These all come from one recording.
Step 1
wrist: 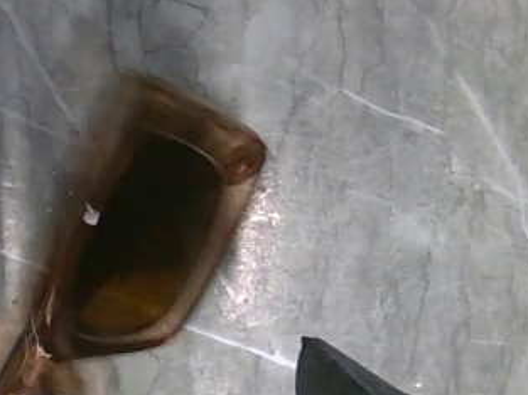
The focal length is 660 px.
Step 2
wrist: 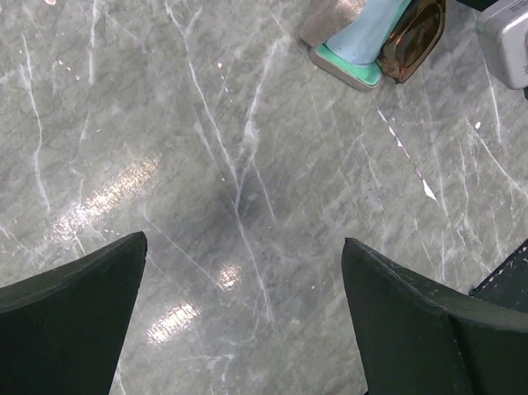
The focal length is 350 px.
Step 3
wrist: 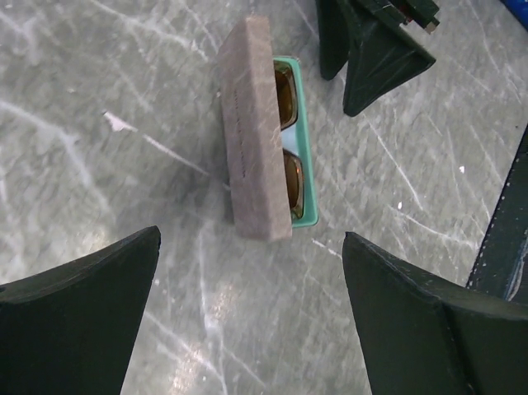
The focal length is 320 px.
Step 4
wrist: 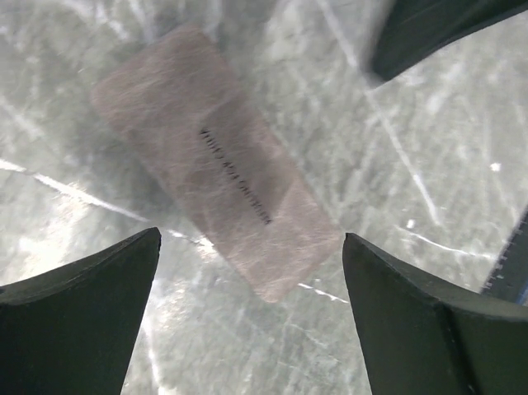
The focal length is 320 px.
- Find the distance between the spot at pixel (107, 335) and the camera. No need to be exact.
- 10cm.
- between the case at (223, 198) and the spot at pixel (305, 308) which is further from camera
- The spot at pixel (305, 308), by depth.
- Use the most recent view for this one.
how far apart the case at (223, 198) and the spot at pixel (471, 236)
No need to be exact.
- Straight line: 26cm.
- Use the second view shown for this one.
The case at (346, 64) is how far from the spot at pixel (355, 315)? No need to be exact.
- About 24cm, straight-line.
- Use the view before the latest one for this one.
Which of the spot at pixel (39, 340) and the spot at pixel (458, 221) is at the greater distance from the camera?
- The spot at pixel (458, 221) is further away.
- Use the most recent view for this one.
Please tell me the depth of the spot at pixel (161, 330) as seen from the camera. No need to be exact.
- That's 22cm.
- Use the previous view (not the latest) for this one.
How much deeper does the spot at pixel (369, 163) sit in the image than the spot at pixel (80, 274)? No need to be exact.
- The spot at pixel (369, 163) is farther by 26cm.
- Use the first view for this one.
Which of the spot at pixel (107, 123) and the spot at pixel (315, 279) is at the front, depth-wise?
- The spot at pixel (107, 123), it seems.
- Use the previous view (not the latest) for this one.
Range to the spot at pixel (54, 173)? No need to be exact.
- 25cm from the camera.
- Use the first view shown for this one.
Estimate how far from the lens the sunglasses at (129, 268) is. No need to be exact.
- 18cm or so.
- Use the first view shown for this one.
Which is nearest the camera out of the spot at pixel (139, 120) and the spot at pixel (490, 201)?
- It's the spot at pixel (139, 120).
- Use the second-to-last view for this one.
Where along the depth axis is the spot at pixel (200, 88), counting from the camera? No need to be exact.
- The spot at pixel (200, 88) sits about 29cm away.
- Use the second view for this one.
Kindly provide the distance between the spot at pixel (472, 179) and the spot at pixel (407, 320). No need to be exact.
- roughly 32cm
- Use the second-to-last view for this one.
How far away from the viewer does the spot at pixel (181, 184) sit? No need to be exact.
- The camera is 28cm from the spot at pixel (181, 184).
